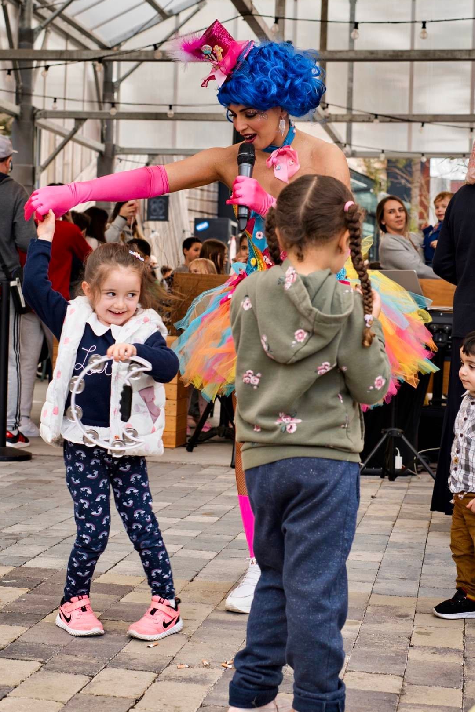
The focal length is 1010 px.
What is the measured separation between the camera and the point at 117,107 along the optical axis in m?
19.0

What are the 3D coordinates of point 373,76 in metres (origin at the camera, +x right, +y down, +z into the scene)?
(2.61, -5.37, 19.30)

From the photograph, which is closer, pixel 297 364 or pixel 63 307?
pixel 297 364

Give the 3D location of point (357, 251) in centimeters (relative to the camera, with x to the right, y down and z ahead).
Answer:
(26, -23, 220)

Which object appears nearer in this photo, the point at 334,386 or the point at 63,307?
the point at 334,386

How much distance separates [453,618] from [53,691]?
4.44 feet

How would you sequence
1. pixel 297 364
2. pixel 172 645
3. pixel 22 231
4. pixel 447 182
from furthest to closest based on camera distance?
pixel 447 182 → pixel 22 231 → pixel 172 645 → pixel 297 364

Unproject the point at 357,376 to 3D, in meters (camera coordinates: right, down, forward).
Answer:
(0.26, 0.04, 2.22)

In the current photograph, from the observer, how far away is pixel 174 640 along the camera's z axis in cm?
304

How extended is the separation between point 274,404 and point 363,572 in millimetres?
1821

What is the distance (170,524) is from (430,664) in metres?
1.92

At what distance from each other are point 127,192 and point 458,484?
1.46 meters

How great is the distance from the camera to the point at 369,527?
15.3 feet

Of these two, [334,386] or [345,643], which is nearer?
[334,386]

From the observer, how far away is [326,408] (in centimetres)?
224

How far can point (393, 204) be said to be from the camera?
6990mm

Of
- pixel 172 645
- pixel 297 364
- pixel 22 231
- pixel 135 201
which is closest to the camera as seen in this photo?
pixel 297 364

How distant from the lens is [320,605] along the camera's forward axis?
2.20 m

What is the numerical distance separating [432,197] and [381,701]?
59.8 ft

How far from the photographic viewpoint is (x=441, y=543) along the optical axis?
439cm

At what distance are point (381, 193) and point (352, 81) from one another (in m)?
2.36

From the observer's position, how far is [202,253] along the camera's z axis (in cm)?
869

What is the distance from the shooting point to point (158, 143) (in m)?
20.0
